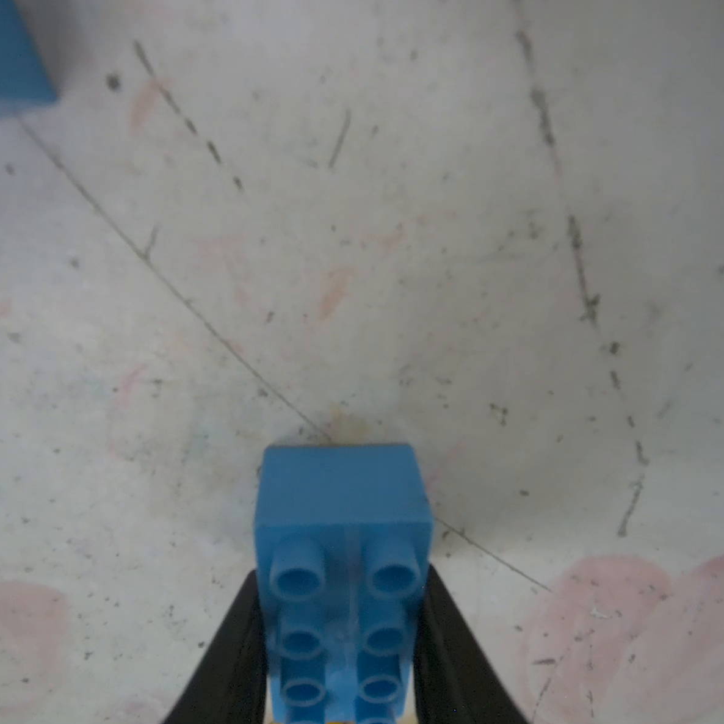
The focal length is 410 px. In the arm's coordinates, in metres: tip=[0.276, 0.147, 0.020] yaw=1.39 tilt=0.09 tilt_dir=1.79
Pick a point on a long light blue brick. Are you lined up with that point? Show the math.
Long light blue brick: pixel (342, 493)
Where the gripper would land: (336, 593)
Gap right in the image ≈ 0.000 m
Gap up in the image ≈ 0.033 m
Image right, in the arm's axes = (cos(yaw), sin(yaw)) = (cos(1.39), sin(1.39)) = (0.180, 0.984)
Image up, in the arm's axes = (-sin(yaw), cos(yaw)) = (-0.984, 0.180)
Move = gap right * image right + gap up * image up = 0.000 * (0.180, 0.984) + 0.033 * (-0.984, 0.180) = (-0.032, 0.006) m
New position = tip + move = (0.276, 0.147) + (-0.032, 0.006) = (0.244, 0.153) m
Length of the move = sqrt((-0.032)^2 + 0.006^2) = 0.033 m
Lined up (within 0.02 m)? 0.033 >= 0.02, so no
